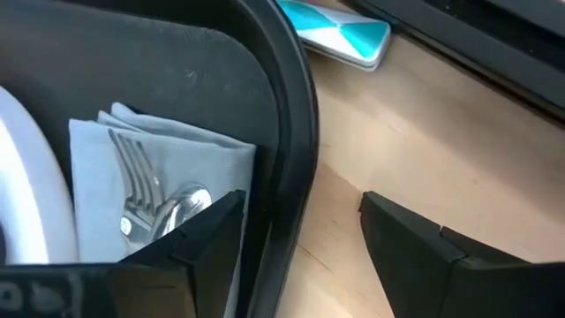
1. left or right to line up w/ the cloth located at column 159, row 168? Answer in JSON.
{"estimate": "left"}
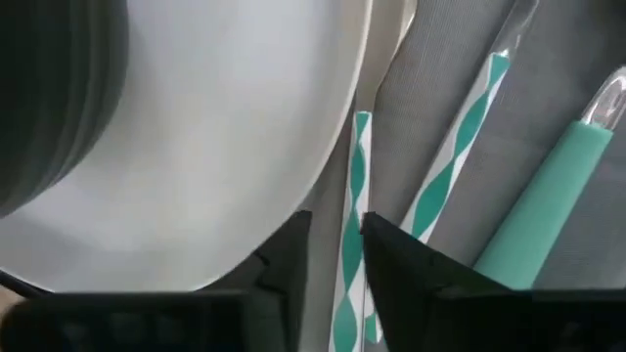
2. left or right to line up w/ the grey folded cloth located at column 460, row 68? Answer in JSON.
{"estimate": "right"}
